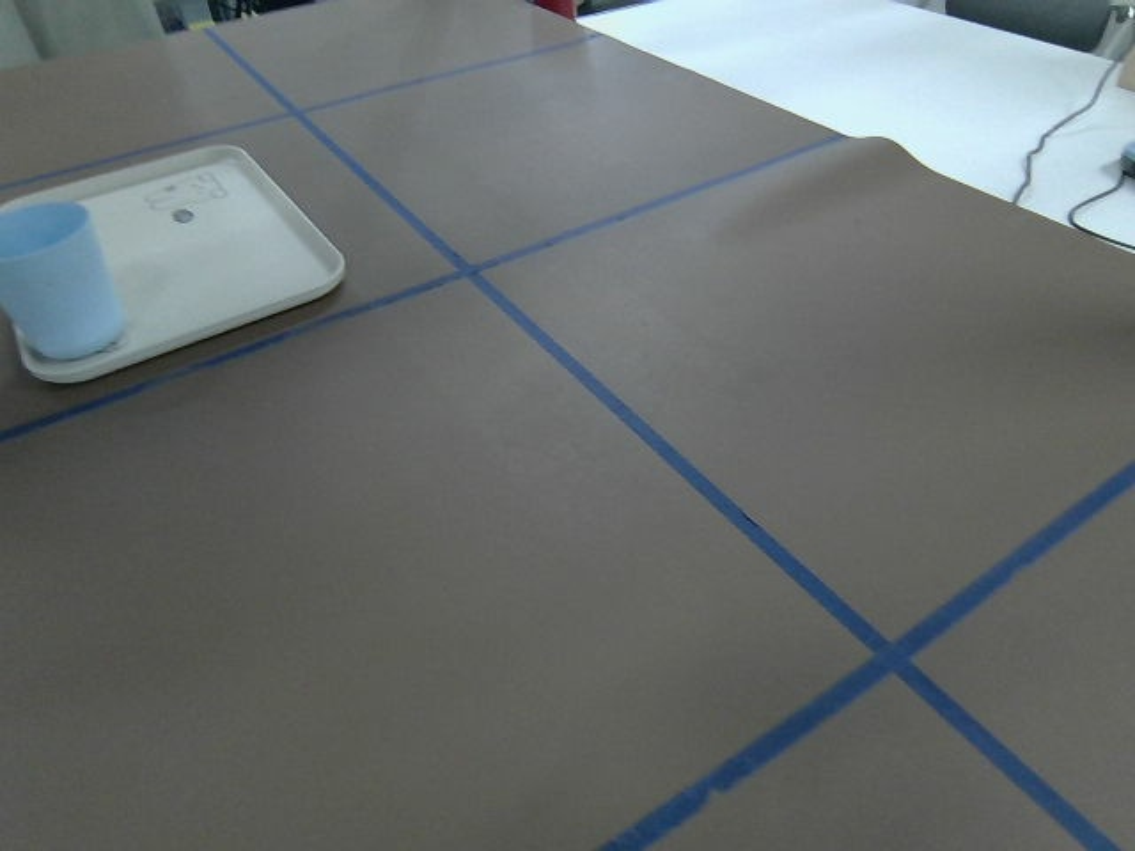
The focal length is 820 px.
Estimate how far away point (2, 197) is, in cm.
75.2
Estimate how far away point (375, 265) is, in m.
0.63
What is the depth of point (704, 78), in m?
0.89
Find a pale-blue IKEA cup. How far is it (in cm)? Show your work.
Location: (57, 284)
Edge pixels: (26, 207), (78, 358)
Size in the image = sqrt((78 - 26)^2 + (358 - 207)^2) = 160 px
Physical size: about 10.9 cm
Distance = focal length * physical size / size in the image = 820 * 10.9 / 160 = 55.9 cm
